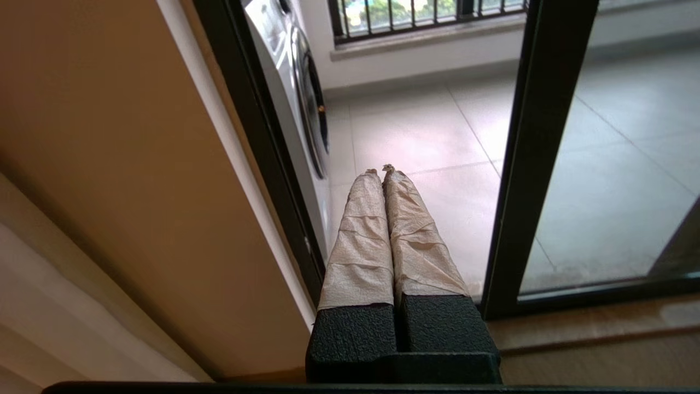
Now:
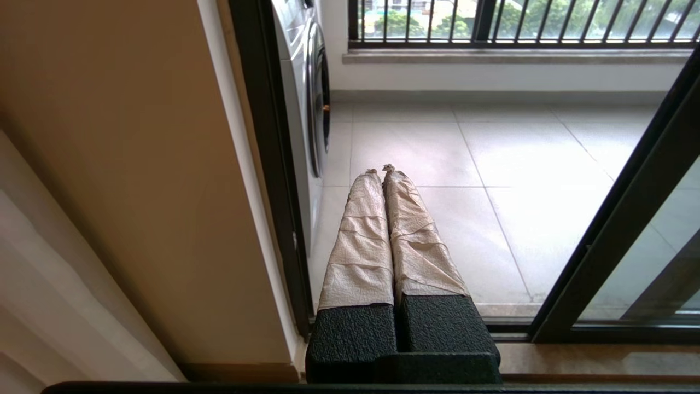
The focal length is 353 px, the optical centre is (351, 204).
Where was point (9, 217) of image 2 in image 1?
[31, 263]
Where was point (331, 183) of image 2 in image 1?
[337, 181]
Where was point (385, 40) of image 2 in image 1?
[370, 31]
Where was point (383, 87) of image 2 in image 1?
[375, 78]
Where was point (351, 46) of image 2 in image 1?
[337, 42]
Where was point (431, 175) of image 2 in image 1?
[435, 158]
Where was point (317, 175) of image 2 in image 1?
[322, 176]
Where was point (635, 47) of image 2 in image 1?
out of view
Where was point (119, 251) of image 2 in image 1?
[140, 280]
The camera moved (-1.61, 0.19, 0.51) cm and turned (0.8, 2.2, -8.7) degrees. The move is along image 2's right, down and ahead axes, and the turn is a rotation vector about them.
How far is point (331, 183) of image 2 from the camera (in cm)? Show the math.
Same point in image 1: (337, 181)
Lens distortion: small
Without the rotation = (337, 181) rotated by (-0.8, -2.2, 8.7) degrees = (327, 183)
Disparity in x = 327 - 331 = -4 px, too small to triangulate
Depth ~ 163.1 cm
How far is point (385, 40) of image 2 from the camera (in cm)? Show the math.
Same point in image 1: (370, 31)
Lens distortion: small
Without the rotation = (370, 31) rotated by (-0.8, -2.2, 8.7) degrees = (382, 41)
Disparity in x = 382 - 385 = -3 px, too small to triangulate
Depth ~ 209.6 cm
